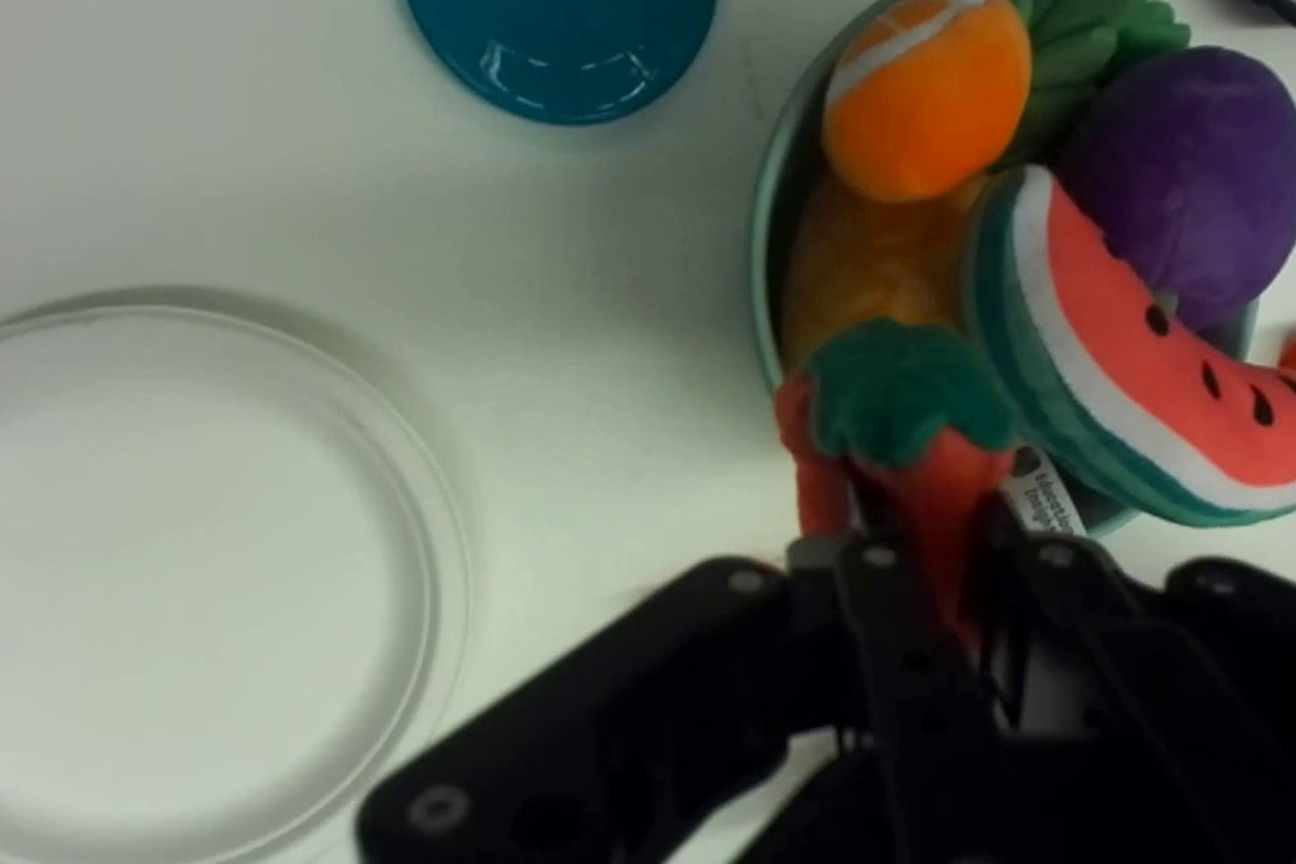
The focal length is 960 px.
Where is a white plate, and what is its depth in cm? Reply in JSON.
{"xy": [179, 552], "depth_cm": 28.5}
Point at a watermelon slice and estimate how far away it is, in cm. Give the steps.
Position in the image: (1211, 437)
Edge pixels: (1067, 468), (1176, 321)
Size in the image = sqrt((1176 - 1067)^2 + (468 - 321)^2) = 183 px
Physical size: about 4.5 cm
Distance = focal length * physical size / size in the image = 960 * 4.5 / 183 = 23.6 cm
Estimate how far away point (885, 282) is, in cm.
24.8
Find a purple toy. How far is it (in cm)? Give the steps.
Position in the image: (1181, 163)
Edge pixels: (1114, 82), (1286, 257)
Size in the image = sqrt((1286 - 1114)^2 + (257 - 82)^2) = 245 px
Physical size: about 6.6 cm
Distance = focal length * physical size / size in the image = 960 * 6.6 / 245 = 25.9 cm
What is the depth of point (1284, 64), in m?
0.399
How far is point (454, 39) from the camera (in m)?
0.292
